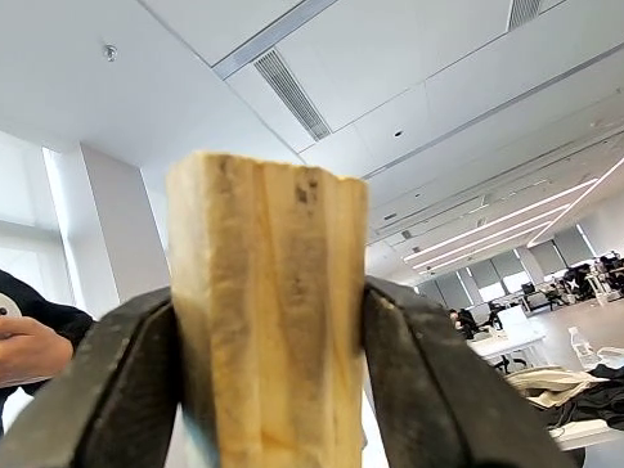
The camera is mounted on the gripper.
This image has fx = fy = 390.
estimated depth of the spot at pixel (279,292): 7.7 cm.
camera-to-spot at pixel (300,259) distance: 7.9 cm.
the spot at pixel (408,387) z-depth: 6.6 cm.
